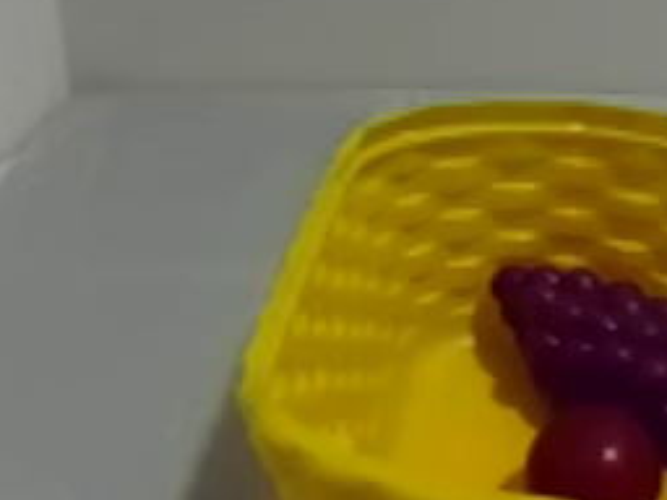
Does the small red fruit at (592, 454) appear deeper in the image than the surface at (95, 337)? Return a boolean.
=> False
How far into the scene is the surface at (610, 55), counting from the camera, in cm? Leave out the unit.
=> 67.7
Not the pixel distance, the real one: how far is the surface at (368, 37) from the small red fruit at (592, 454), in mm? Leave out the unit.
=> 440
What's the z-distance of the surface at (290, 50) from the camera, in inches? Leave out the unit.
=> 28.4
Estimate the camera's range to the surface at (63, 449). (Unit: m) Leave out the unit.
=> 0.428
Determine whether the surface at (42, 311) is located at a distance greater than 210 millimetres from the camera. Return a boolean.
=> True
